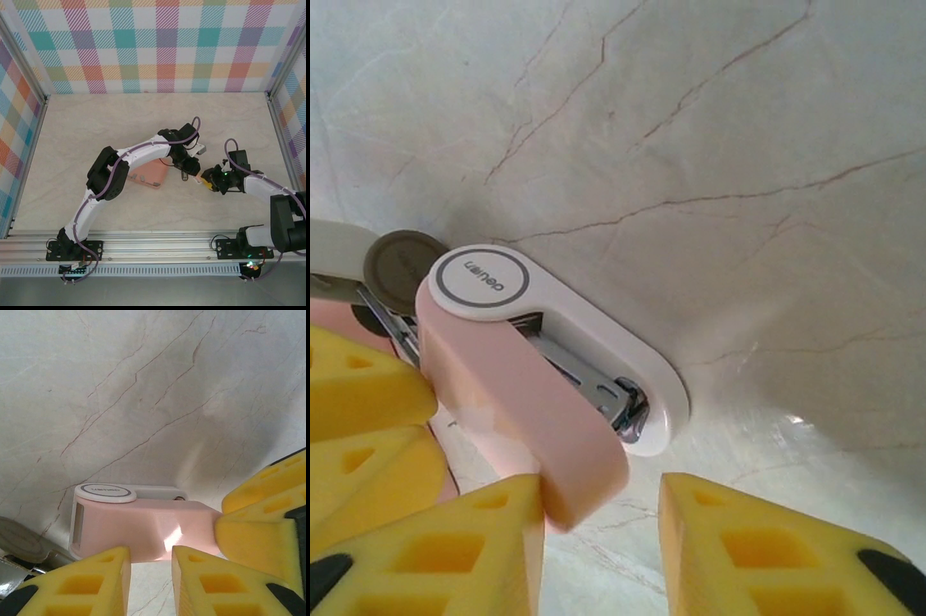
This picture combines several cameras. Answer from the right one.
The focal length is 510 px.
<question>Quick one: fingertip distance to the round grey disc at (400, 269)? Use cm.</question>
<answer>8.5 centimeters.</answer>
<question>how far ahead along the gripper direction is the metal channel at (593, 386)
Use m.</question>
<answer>0.021 meters.</answer>
